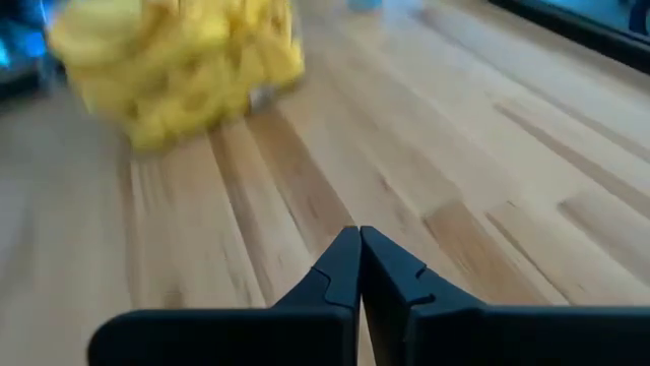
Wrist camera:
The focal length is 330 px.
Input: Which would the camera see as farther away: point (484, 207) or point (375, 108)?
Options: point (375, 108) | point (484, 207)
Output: point (375, 108)
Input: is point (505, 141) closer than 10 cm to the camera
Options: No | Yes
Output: No
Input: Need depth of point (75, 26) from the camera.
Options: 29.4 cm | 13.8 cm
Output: 29.4 cm
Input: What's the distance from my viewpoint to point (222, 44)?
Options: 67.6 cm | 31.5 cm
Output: 31.5 cm
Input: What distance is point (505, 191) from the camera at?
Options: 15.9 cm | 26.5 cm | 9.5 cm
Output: 26.5 cm
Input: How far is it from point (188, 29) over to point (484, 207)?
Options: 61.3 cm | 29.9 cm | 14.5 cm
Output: 29.9 cm
